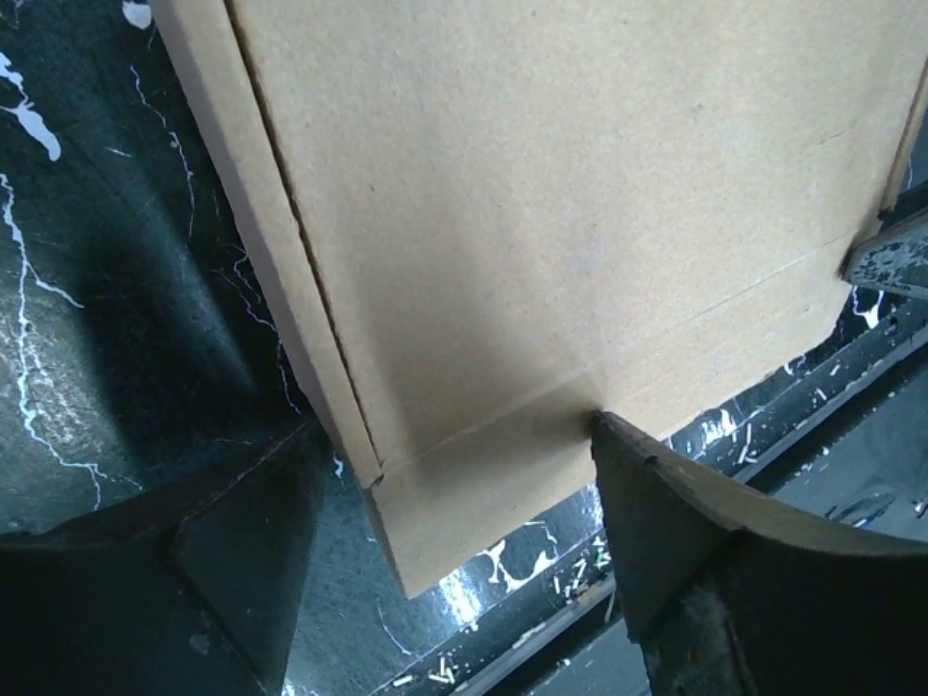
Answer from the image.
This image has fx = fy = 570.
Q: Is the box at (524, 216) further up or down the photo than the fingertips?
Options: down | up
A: up
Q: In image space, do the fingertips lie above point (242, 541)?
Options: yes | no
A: yes
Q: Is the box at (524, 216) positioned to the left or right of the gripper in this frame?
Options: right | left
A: right
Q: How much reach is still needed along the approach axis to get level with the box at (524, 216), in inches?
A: 0.5 in
